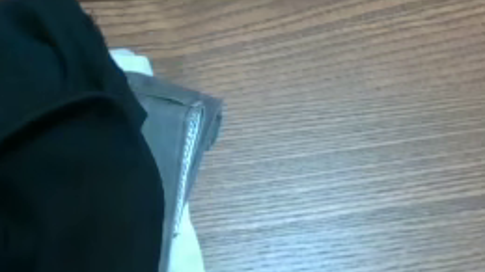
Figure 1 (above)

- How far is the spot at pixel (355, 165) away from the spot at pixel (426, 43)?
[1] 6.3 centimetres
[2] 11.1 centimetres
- 2
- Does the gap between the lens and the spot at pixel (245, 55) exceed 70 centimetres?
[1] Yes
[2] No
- 2
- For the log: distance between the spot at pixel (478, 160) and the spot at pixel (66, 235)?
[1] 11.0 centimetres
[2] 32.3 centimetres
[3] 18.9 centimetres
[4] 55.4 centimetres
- 2
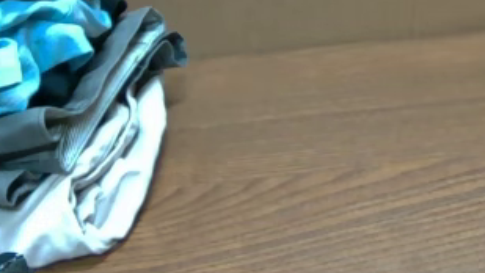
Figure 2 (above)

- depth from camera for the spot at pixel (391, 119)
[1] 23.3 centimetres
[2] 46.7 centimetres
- 2
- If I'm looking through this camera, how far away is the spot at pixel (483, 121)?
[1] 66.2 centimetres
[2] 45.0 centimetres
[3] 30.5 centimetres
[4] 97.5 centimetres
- 2
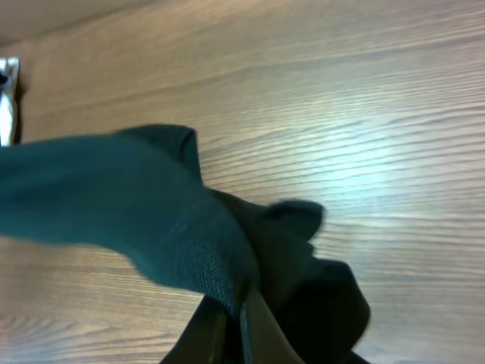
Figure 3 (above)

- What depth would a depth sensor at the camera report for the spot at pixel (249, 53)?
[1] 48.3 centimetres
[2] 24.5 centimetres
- 1
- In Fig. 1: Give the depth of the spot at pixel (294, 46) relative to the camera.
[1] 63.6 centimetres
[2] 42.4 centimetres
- 2
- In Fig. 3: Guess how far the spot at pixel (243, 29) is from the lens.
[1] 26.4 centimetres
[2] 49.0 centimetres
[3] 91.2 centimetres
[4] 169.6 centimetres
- 2
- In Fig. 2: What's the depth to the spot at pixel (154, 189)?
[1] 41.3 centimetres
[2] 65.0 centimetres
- 1
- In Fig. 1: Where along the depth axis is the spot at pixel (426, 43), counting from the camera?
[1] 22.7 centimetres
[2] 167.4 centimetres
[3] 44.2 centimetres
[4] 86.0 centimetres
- 3
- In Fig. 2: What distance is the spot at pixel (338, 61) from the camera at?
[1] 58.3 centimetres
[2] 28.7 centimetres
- 1
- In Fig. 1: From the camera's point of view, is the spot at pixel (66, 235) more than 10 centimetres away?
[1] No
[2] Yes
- 2
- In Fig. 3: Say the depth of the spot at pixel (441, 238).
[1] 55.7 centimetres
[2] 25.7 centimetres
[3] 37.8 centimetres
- 3
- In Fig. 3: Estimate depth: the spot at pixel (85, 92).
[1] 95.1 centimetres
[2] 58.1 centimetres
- 2
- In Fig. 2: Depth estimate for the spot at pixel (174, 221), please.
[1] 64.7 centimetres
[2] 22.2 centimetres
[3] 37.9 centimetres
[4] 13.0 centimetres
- 3
